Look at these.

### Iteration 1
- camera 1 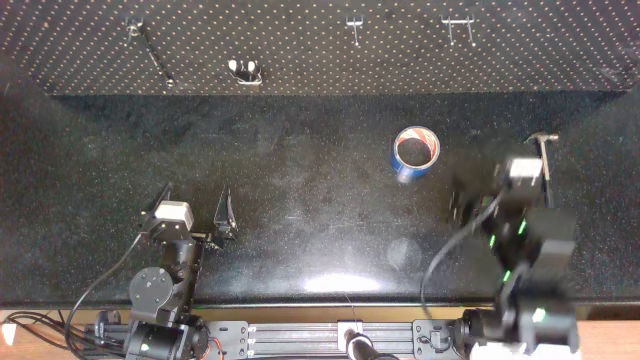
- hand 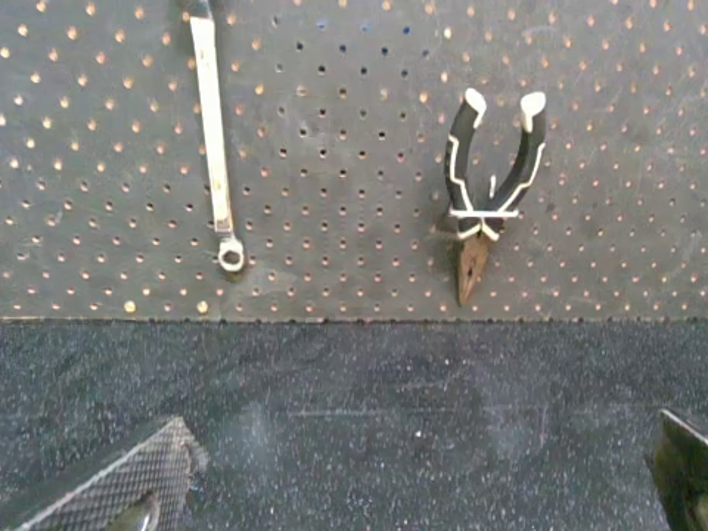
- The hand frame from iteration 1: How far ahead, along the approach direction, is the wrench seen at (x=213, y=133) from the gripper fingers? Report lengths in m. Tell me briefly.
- Approx. 0.23 m.
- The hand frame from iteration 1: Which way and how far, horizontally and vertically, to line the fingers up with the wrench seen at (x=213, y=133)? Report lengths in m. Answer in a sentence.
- Move the gripper 0.14 m to the left and 0.02 m up.

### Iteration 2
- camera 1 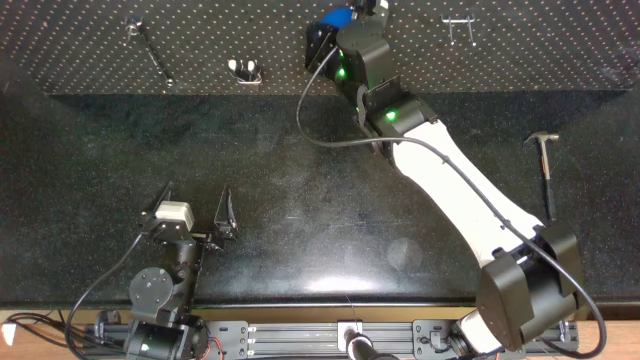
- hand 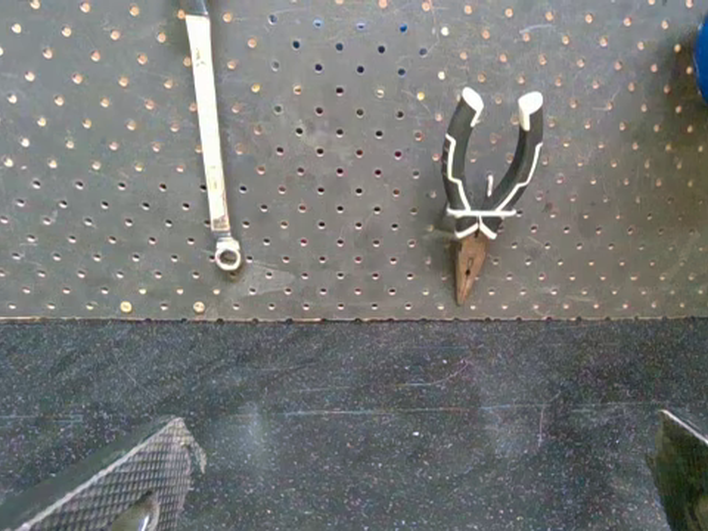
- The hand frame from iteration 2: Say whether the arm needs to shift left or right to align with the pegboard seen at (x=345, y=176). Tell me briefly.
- left
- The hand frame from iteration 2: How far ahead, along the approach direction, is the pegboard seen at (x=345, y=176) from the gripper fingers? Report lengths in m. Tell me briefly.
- Approx. 0.25 m.
